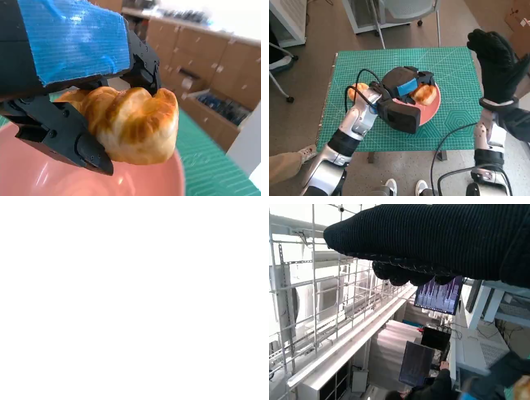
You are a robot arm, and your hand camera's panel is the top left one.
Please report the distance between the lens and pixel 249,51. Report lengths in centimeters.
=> Approximately 136.5 cm.
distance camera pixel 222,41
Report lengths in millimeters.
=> Approximately 1550 mm.
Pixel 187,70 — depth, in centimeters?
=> Approximately 194.1 cm.
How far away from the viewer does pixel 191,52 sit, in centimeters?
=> Approximately 186.6 cm.
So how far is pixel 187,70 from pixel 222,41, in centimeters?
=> Approximately 49.3 cm.
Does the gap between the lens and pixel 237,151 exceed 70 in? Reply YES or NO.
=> NO.
